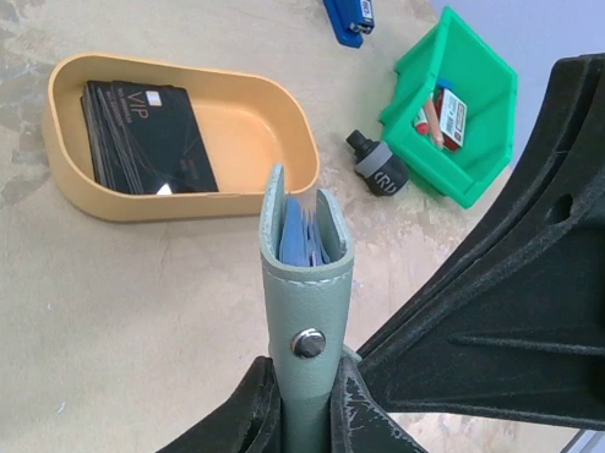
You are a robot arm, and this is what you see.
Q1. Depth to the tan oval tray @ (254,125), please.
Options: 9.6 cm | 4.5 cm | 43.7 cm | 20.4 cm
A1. 43.7 cm

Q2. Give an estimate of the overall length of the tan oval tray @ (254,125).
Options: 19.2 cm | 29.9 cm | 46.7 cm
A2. 19.2 cm

